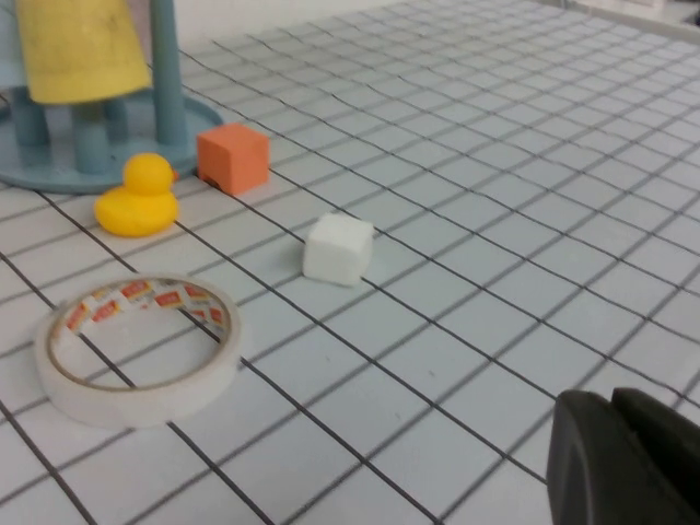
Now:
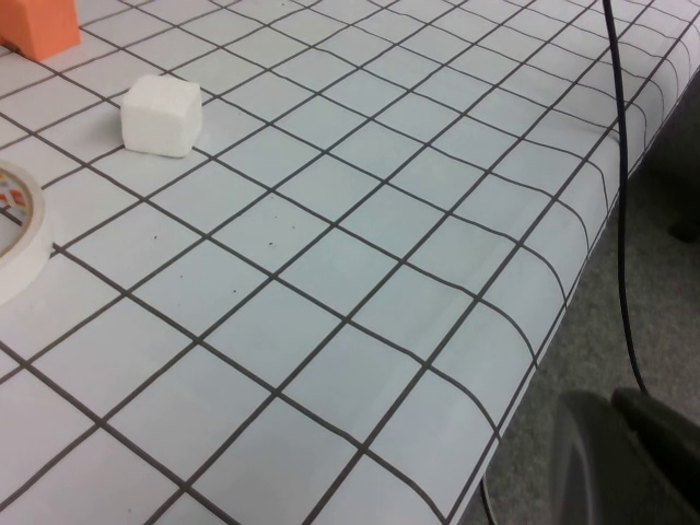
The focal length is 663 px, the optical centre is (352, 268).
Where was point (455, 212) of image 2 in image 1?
[615, 358]
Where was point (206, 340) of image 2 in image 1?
[372, 461]
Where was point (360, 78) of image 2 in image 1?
[515, 220]
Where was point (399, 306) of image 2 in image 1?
hidden
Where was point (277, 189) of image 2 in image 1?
[437, 321]
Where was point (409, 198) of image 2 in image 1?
[567, 339]
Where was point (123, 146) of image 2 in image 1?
[301, 273]
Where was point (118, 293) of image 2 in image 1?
[294, 408]
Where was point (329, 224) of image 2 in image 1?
[488, 359]
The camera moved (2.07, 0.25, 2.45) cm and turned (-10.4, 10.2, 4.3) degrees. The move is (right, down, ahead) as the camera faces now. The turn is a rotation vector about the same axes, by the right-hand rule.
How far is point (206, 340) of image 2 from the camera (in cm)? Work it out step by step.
Same point in image 1: (372, 461)
Lens distortion: small
Without the rotation = (372, 461) rotated by (10.4, -10.2, -4.3) degrees = (264, 339)
Shift in x = 264 - 206 = 58 px
Pixels from centre = 264 - 352 = -88 px
Depth = (focal length * move right - pixels from centre * move ahead) / shift = (663 * 2.07 - (-88) * 2.45) / 58 = (1372.41 - (-215.6)) / 58 = 1588.01 / 58 = 27.4 cm
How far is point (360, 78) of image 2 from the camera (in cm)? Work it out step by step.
Same point in image 1: (515, 220)
Lens distortion: small
Without the rotation = (515, 220) rotated by (10.4, -10.2, -4.3) degrees = (388, 91)
Shift in x = 388 - 360 = 28 px
Pixels from centre = 388 - 352 = 36 px
Depth = (focal length * move right - pixels from centre * move ahead) / shift = (663 * 2.07 - 36 * 2.45) / 28 = (1372.41 - 88.2) / 28 = 1284.21 / 28 = 45.9 cm
